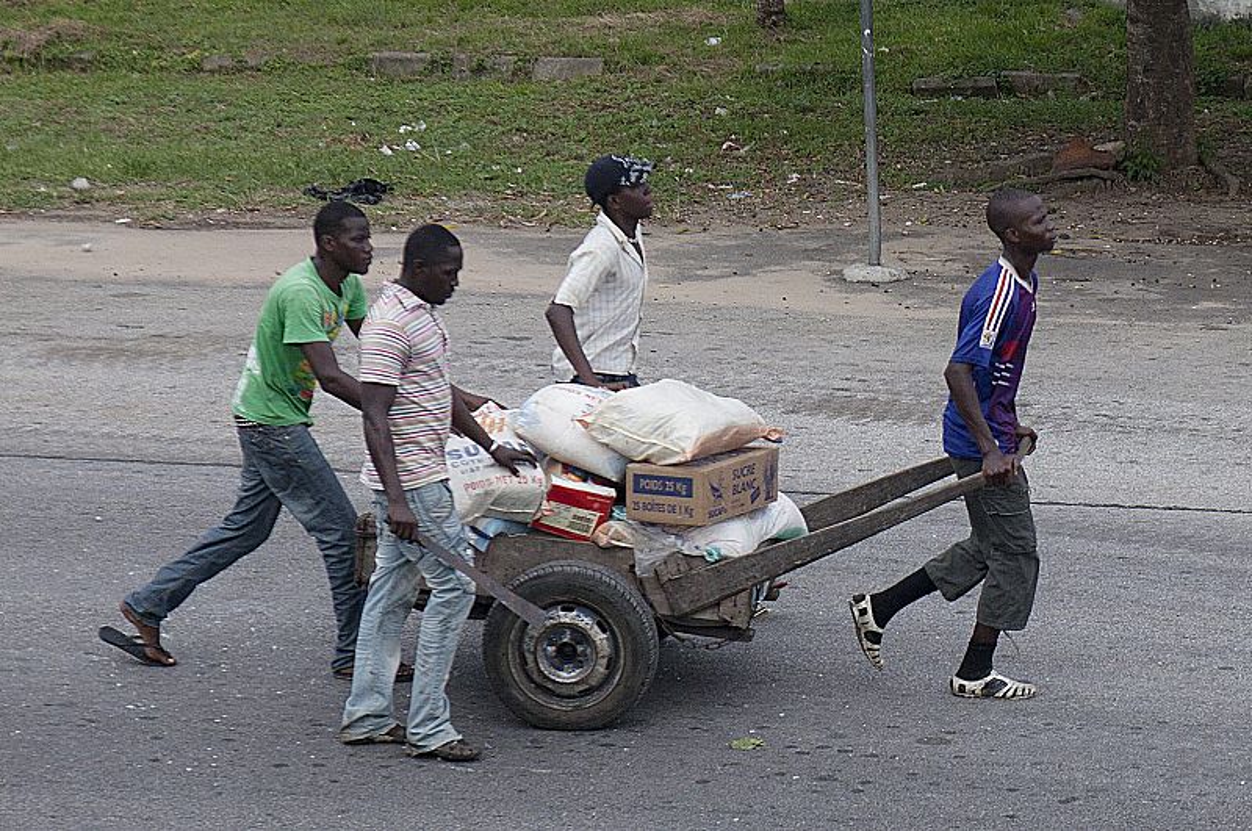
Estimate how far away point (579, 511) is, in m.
11.011
